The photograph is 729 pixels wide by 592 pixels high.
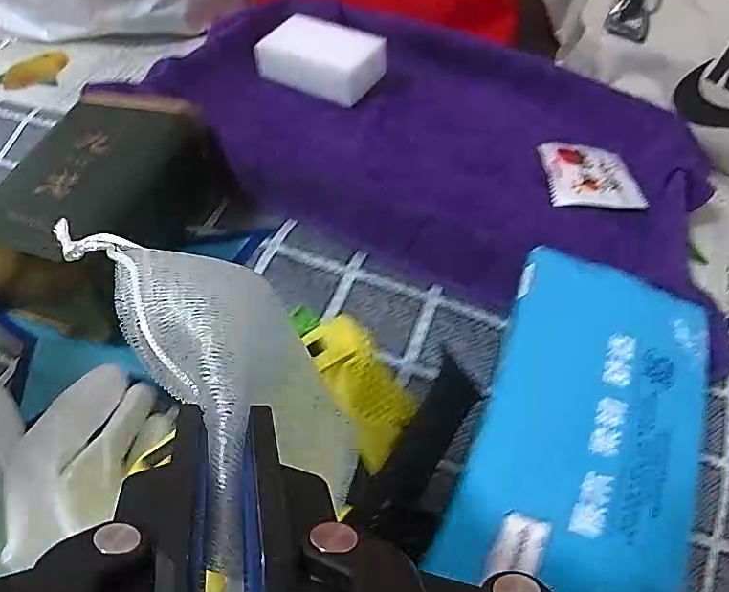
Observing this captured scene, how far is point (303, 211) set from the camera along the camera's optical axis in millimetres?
306

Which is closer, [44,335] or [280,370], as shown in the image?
[280,370]

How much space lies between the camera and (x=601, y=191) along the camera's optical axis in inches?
13.56

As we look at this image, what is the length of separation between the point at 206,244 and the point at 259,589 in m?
0.255

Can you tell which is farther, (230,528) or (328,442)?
(328,442)

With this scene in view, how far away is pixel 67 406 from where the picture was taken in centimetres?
20.8

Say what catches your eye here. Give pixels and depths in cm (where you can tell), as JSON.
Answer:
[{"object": "white mesh drawstring bag", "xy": [212, 330]}, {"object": "white glove", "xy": [69, 445], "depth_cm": 19.4}, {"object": "yellow pouch", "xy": [356, 378], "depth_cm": 20.8}]

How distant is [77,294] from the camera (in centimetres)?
23.4

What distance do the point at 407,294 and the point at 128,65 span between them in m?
0.320

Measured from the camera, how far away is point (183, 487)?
3.49 inches

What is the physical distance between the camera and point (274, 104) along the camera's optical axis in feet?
1.273

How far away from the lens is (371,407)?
206 millimetres

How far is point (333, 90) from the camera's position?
38.5 cm

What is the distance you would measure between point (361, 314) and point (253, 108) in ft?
0.603

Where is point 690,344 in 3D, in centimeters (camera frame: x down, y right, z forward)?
(2.0, 13.3, 21.1)

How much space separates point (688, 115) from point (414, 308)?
0.265 meters

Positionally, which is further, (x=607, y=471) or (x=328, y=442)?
(x=607, y=471)

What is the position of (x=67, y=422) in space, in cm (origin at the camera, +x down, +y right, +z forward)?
(5.0, -11.2, 20.2)
